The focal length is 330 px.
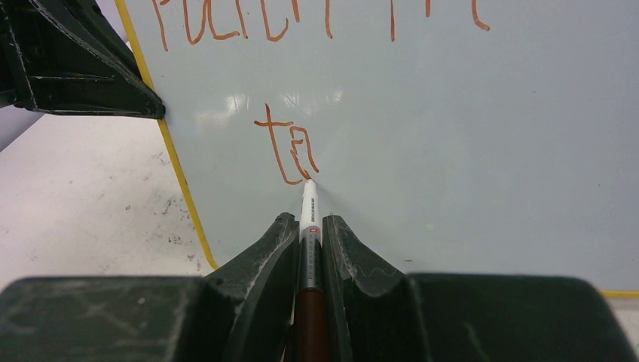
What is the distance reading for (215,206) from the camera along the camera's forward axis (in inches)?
10.29

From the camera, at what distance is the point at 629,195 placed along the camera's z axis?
0.19 meters

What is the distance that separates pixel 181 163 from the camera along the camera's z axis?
250mm

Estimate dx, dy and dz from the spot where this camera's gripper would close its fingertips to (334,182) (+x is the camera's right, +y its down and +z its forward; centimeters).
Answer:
(1.5, -1.7, 8.1)

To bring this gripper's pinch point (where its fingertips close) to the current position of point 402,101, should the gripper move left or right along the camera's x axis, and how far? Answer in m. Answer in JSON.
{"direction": "right", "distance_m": 0.054}

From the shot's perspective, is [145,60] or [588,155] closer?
[588,155]

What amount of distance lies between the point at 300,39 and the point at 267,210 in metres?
0.13

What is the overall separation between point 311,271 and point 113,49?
216mm

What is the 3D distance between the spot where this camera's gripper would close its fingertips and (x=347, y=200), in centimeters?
8.9

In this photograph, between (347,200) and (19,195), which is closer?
(347,200)

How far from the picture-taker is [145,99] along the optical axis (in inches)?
8.77

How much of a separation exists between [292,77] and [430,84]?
0.271ft

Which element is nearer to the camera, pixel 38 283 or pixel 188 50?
pixel 38 283

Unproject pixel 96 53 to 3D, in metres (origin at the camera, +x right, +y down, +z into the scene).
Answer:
(-0.143, -0.082, 0.209)

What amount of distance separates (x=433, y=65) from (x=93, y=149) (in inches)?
21.00

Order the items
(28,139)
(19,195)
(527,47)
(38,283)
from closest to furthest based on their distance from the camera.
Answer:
(38,283)
(527,47)
(19,195)
(28,139)

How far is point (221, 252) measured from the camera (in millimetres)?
282

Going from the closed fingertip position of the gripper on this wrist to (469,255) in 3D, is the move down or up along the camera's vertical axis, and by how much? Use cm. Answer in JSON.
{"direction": "down", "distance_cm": 3.6}

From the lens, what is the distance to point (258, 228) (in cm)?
26.4

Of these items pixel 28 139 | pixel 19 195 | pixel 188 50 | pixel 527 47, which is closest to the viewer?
pixel 527 47

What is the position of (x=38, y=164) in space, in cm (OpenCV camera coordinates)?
(-45.2, -2.6, 52.2)

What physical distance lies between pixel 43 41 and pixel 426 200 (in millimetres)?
270

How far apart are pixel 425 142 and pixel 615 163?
0.351ft

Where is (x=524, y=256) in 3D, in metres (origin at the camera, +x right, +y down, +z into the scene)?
(0.145, 0.053, 0.226)

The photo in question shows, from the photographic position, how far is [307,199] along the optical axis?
0.615 ft

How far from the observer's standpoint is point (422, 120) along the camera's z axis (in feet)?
0.65

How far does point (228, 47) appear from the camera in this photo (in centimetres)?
20.3
